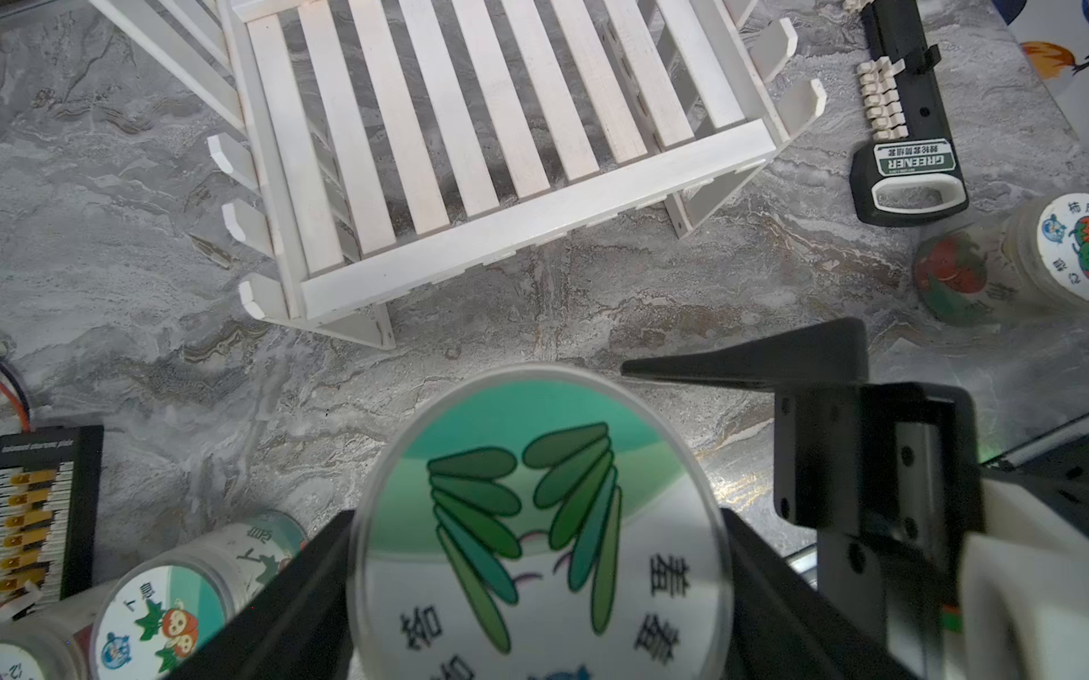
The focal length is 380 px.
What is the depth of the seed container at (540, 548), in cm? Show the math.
True span ≈ 8.2 cm
Edges: (353, 521), (723, 521)
Apparent span = 723 - 353 = 370 px
Depth = focal length * true span / apparent span = 380 * 8.2 / 370 = 8.4 cm
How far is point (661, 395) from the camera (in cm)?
33.1
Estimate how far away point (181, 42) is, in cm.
17.7
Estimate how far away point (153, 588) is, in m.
0.227
